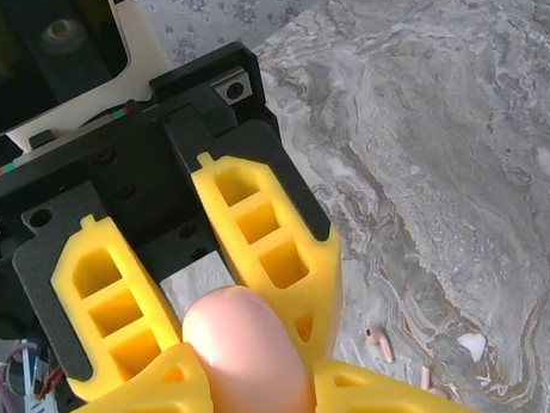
(1) Let me know the depth of the spot at <508, 290>. Use mm. Answer in a sentence.
Solution: The spot at <508, 290> sits about 369 mm away.
(2) How far does the small white scrap at <473, 344> lie from the point of view of this shot? Use mm. Tell me briefly.
Solution: Roughly 359 mm.
(3) Which is the far one, the spot at <297, 358> or the spot at <538, 263>? Answer in a sentence.
Solution: The spot at <538, 263> is further away.
(4) Estimate the distance from the camera to the spot at <465, 294>. Use mm. Answer in a sentence.
Solution: Its depth is about 382 mm.
(5) What distance is there between the spot at <465, 294> and the small white scrap at <473, 344>? Use mm. Answer in a sentence.
Solution: They're about 41 mm apart.
(6) What depth would a depth sensor at the camera report for the spot at <427, 275>? Use mm. Tell me briefly.
Solution: Around 404 mm.
(7) What is the distance between the camera and the spot at <252, 185>? Use mm. Tell me briefly.
Solution: Looks like 127 mm.
(8) If I'm looking through this camera, how far away is the spot at <220, 322>? Use mm. Tell me briefly.
Solution: Around 85 mm.
